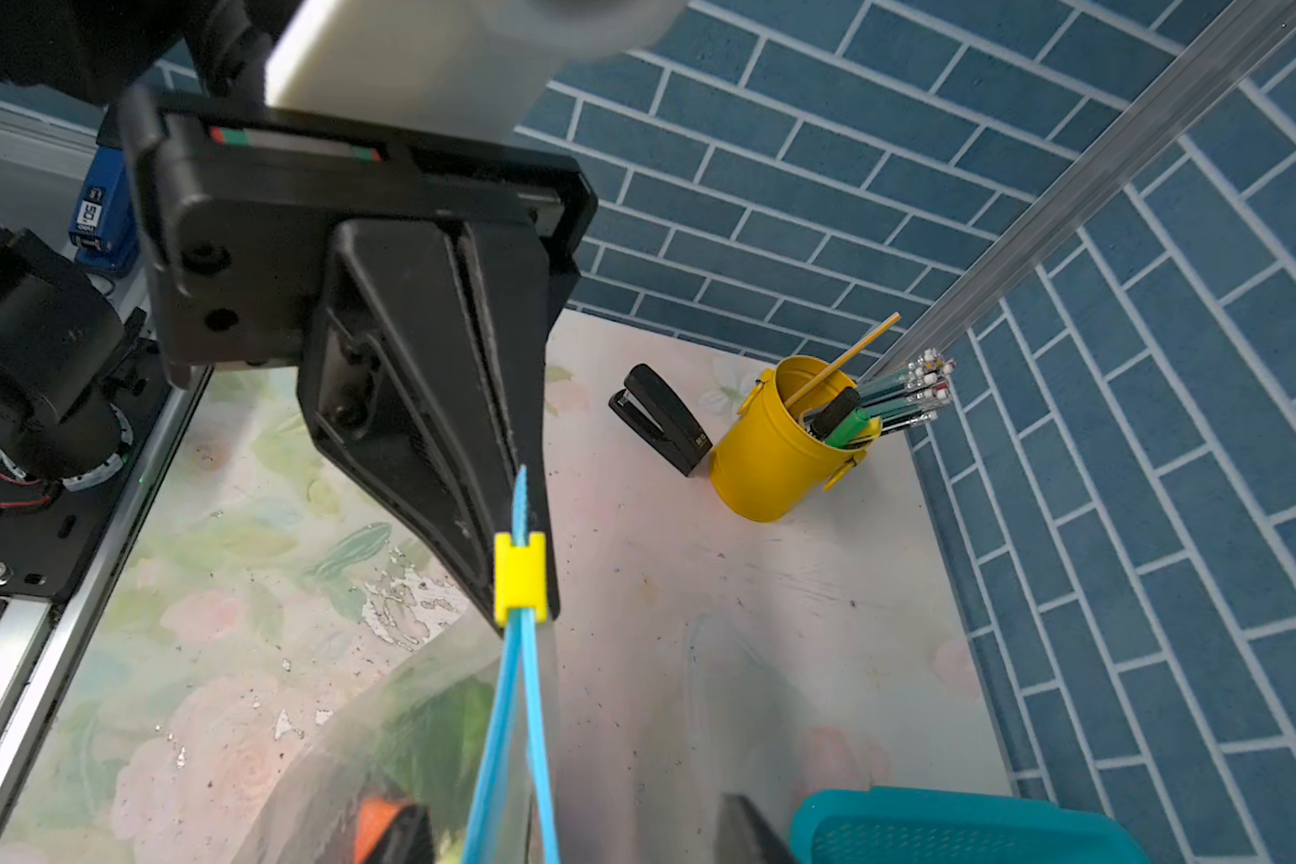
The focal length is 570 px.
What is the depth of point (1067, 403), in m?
0.525
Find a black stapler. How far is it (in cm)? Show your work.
Location: (663, 417)
Endpoints: (623, 382), (705, 457)
Span in pixels = √((705 - 623)² + (457 - 382)²) = 111 px
Real span ≈ 9.9 cm
Depth = focal length · real span / span in pixels = 570 · 9.9 / 111 = 50.8 cm
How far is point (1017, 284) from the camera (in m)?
0.592
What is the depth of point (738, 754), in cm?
43.3
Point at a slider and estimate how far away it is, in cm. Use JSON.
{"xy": [520, 580], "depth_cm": 10.1}
